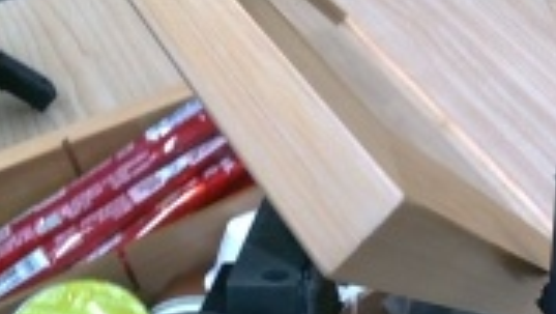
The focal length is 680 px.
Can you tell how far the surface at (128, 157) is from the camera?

About 33.1 cm

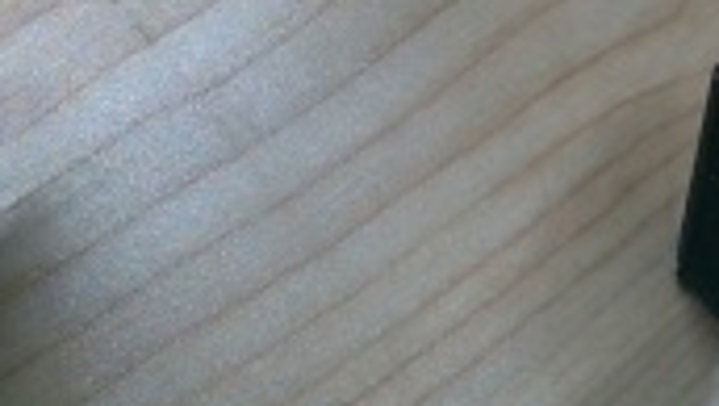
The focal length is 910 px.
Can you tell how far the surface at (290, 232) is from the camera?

About 10.2 cm

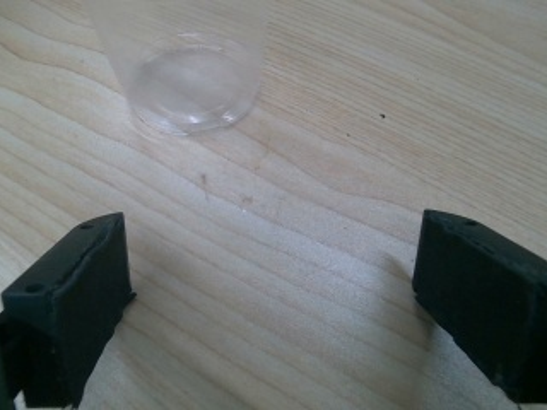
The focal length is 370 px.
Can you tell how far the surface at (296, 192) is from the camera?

About 11.7 cm

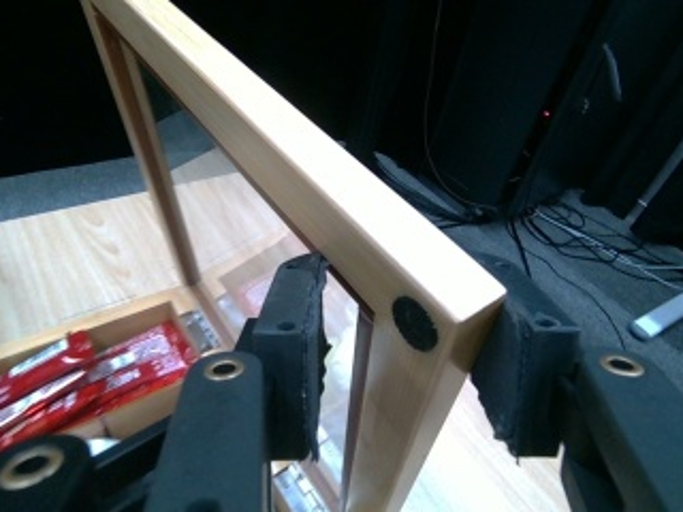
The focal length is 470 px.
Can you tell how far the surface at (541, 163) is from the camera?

About 153.2 cm

